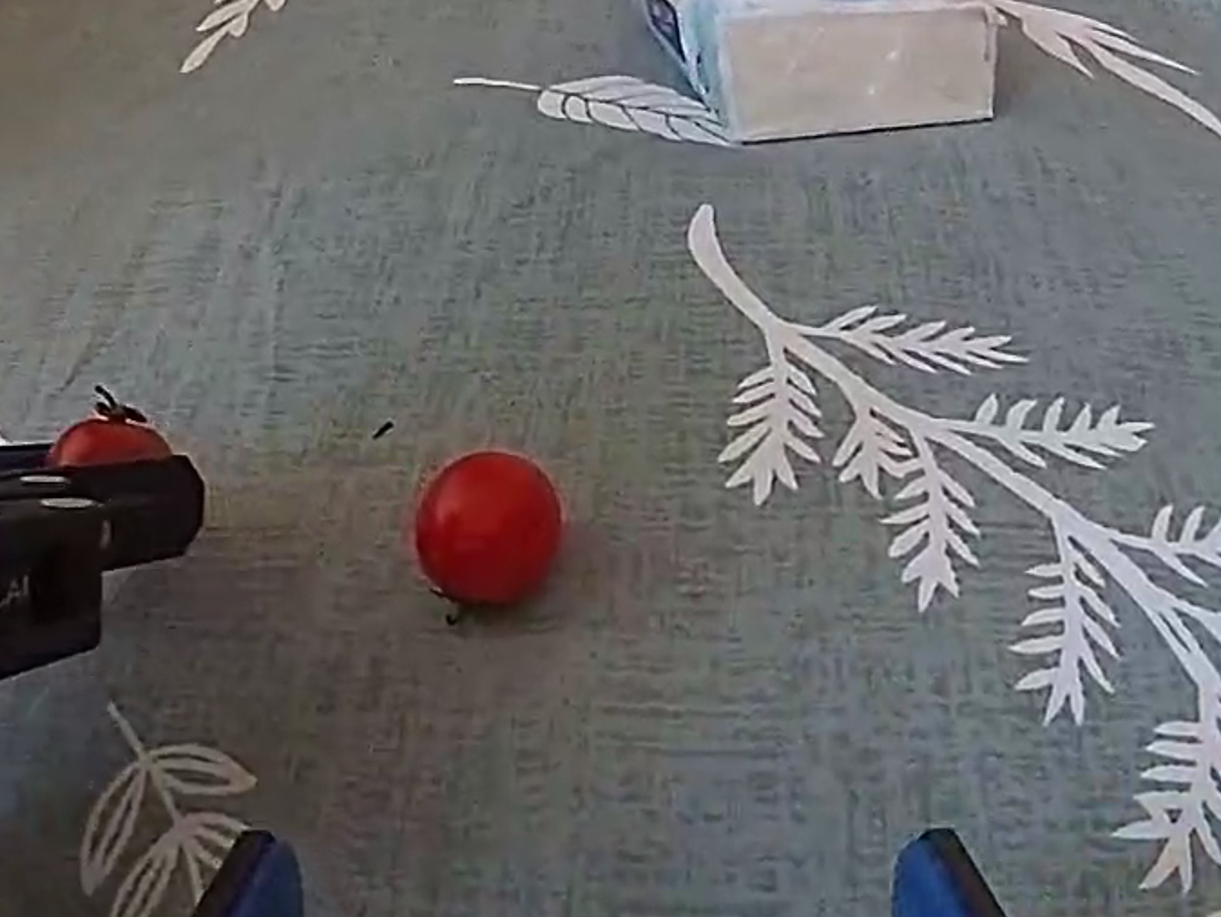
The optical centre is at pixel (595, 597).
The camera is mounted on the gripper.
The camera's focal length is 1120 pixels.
xyz of the tissue pack relative to the camera, in centimeters, axes x right, y down, z forward.
Answer: 4.7, -15.5, 28.3
